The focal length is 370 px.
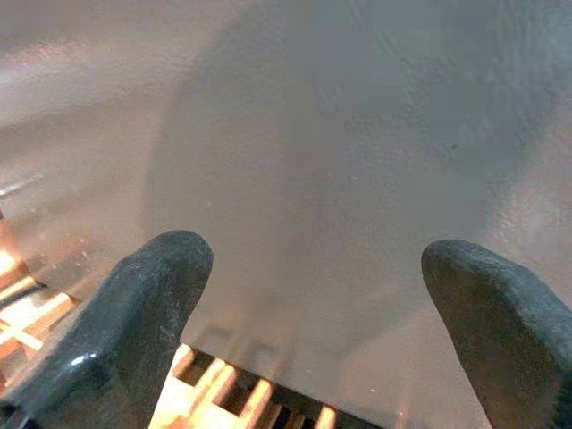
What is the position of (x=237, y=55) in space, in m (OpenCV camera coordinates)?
(-0.021, -0.065, 0.150)

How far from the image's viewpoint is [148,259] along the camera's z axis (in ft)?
0.245

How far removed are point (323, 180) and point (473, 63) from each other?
0.071 m

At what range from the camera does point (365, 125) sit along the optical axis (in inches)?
5.55

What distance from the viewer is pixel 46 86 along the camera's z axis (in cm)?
20.3

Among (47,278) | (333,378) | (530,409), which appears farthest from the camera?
(47,278)

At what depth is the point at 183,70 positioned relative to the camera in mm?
163

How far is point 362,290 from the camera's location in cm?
17.9

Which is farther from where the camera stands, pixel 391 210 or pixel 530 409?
pixel 391 210

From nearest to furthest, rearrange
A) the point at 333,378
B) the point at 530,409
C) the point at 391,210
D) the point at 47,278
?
the point at 530,409, the point at 391,210, the point at 333,378, the point at 47,278

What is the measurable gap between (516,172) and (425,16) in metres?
0.060

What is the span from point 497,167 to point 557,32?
43mm

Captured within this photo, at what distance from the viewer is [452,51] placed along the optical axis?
0.382 feet

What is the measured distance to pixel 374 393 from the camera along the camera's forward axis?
212mm

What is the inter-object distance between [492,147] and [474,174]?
0.011 meters

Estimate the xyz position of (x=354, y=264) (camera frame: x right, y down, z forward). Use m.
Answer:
(0.031, 0.024, 0.174)

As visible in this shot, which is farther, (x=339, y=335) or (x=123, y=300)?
(x=339, y=335)

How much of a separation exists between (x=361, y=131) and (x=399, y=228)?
0.145 ft

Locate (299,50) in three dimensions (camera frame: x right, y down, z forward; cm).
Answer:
(0.4, -6.2, 13.8)

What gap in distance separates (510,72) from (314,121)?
0.069 metres

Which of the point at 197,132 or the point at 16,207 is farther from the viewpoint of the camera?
the point at 16,207

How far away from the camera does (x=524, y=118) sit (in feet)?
0.385

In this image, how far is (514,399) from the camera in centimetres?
6.6
